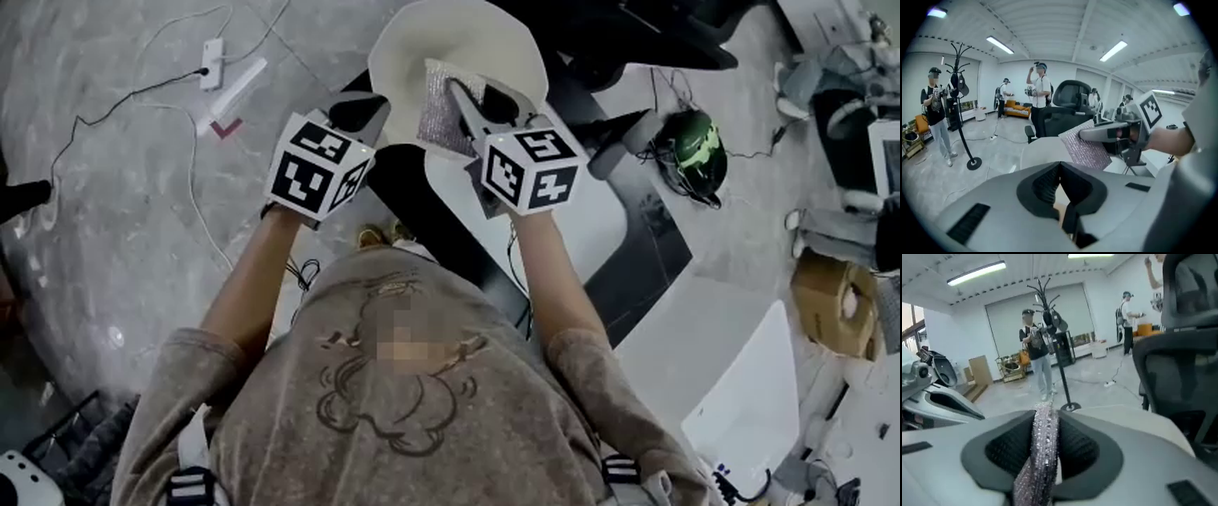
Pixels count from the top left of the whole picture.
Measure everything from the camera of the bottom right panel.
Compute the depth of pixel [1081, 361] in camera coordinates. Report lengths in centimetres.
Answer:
Around 380.7 cm
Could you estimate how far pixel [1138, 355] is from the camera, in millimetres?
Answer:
Around 300 mm
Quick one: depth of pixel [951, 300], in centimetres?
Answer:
Around 227.7 cm
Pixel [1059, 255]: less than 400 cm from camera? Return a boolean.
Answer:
True
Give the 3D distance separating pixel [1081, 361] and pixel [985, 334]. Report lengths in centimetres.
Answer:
Around 324.7 cm
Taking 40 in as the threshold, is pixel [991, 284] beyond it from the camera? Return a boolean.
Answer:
True
